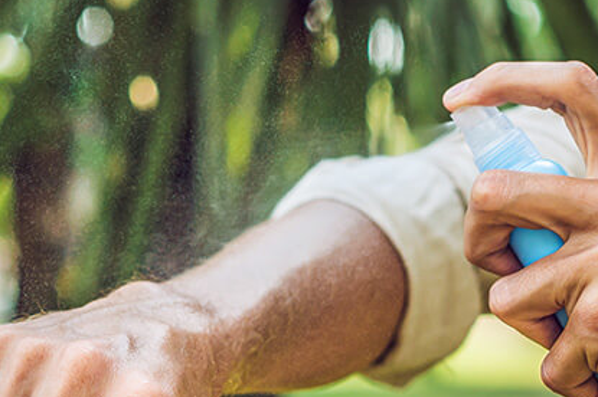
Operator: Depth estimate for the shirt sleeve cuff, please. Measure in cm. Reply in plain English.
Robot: Approximately 71.2 cm.
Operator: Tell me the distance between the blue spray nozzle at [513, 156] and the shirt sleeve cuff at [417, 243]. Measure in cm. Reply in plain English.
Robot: Roughly 12.9 cm in a straight line.
